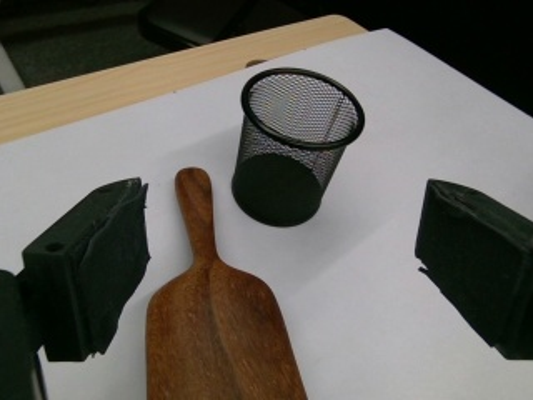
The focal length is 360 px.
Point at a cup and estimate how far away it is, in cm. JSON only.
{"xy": [305, 117], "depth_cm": 31.4}
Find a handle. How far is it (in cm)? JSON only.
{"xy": [192, 182], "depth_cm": 29.6}
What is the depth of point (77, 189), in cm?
30.1
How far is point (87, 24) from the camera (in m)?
1.589
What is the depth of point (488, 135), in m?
0.448
